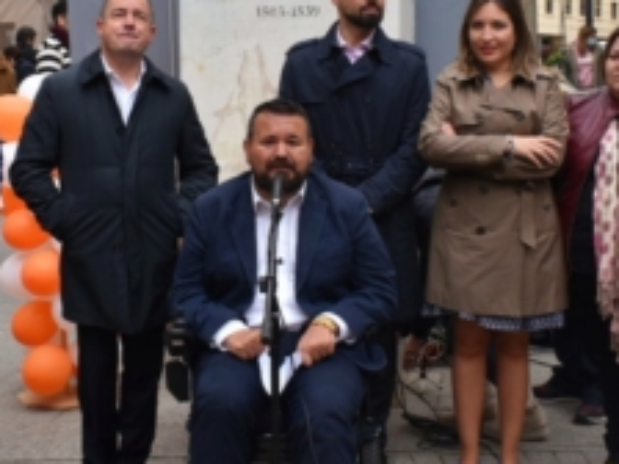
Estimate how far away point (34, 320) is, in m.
7.246
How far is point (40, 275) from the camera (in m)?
7.055
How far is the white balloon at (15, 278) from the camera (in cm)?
739.1
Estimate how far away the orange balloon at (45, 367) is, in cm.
713.7
